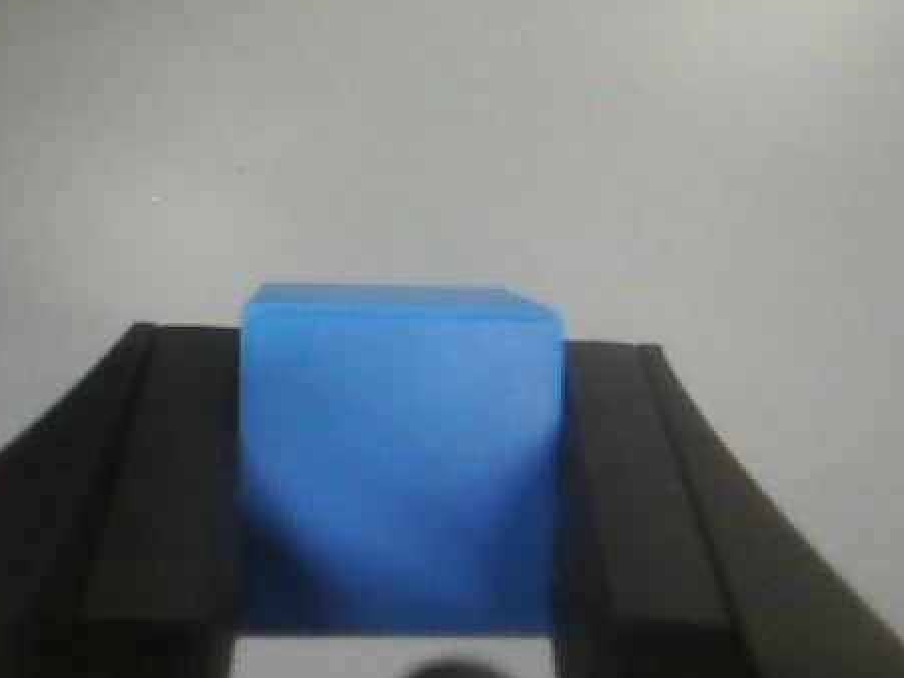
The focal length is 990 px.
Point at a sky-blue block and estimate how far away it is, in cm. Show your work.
Position in the image: (403, 404)
Edge pixels: (401, 287), (401, 632)
Apparent size = 632 - 287 = 345 px
True size ≈ 4.1 cm
Depth = focal length · true size / apparent size = 990 · 4.1 / 345 = 11.8 cm
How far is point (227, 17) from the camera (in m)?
1.470
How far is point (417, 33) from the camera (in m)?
1.459
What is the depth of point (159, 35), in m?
1.426
